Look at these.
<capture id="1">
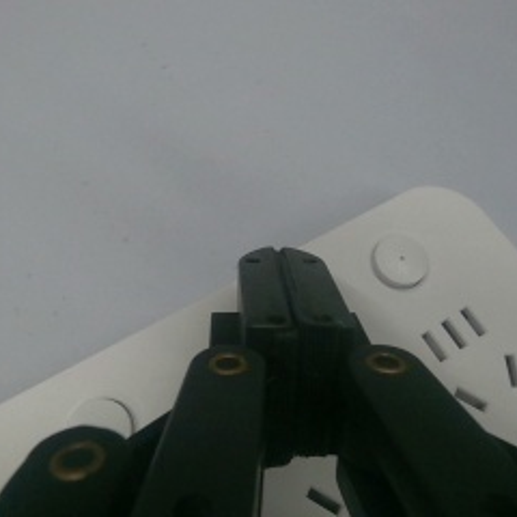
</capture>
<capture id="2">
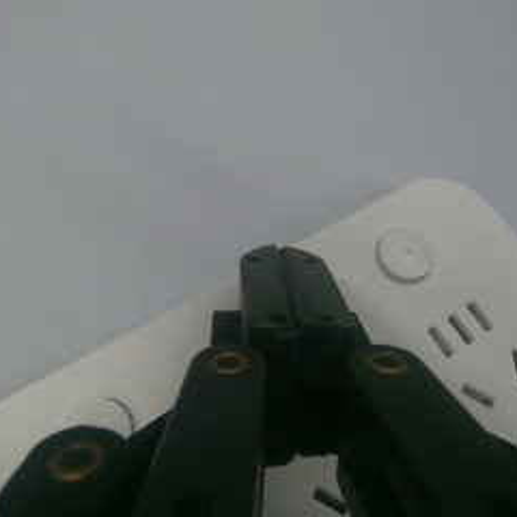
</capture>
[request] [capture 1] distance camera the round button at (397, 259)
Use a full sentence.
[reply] From the lens, the round button at (397, 259) is about 123 mm away.
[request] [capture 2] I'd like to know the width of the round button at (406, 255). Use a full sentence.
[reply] To fit around the round button at (406, 255), the fingers should spread 14 mm.
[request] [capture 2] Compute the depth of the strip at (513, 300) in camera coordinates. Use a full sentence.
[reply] The camera sees the strip at (513, 300) at a depth of 119 mm.
